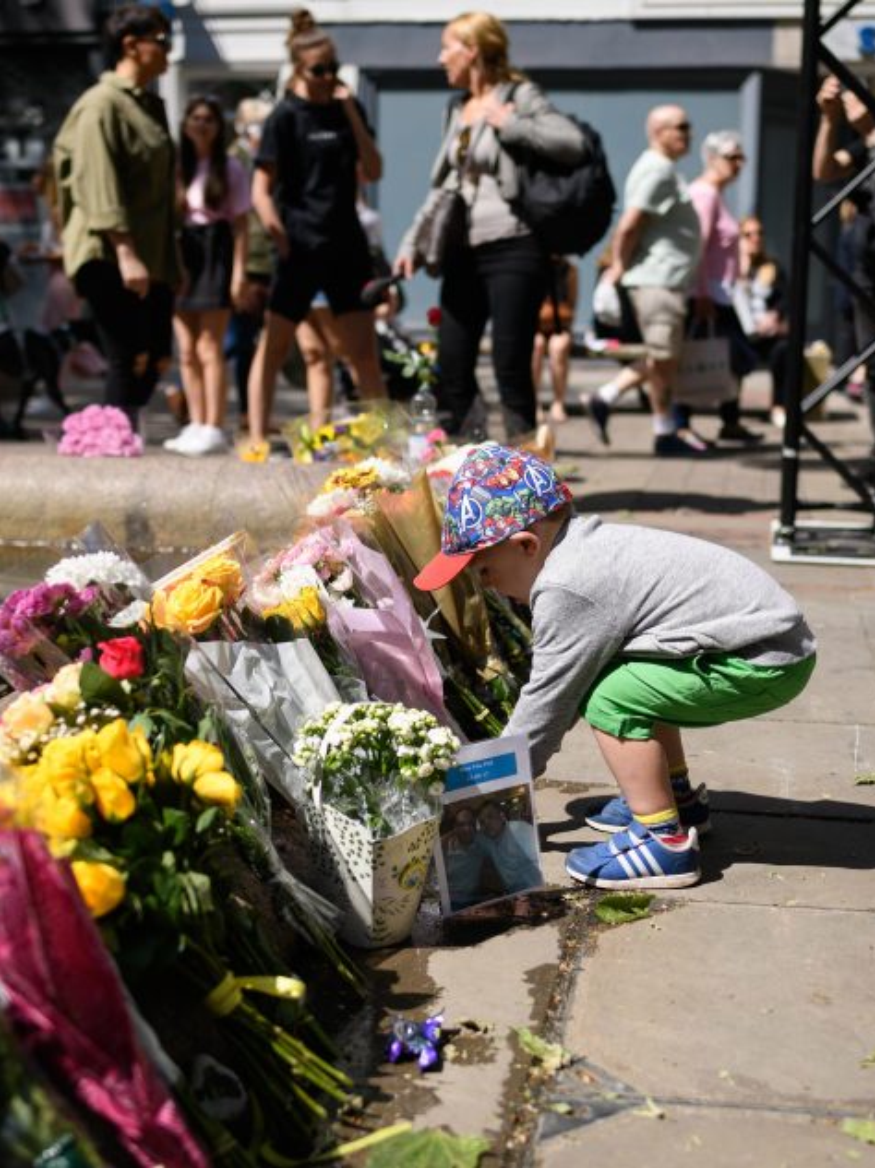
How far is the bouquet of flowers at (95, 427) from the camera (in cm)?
721.9
